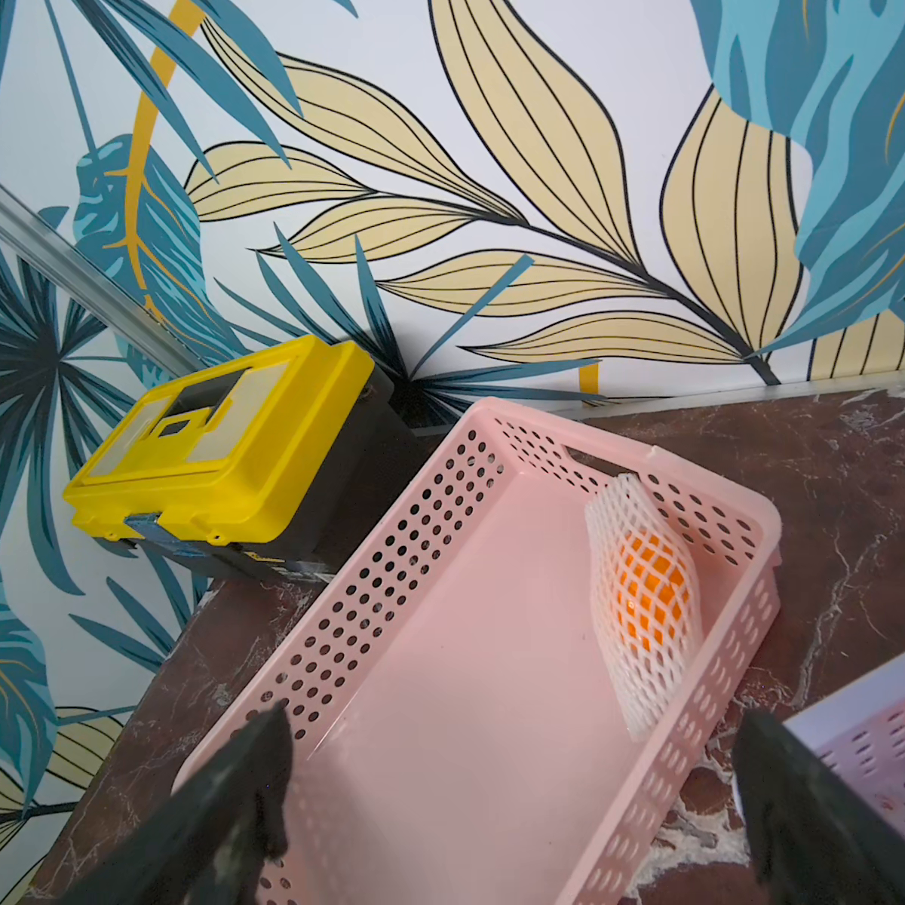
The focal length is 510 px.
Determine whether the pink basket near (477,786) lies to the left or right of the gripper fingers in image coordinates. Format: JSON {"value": "left"}
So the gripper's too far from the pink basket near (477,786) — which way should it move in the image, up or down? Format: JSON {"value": "down"}
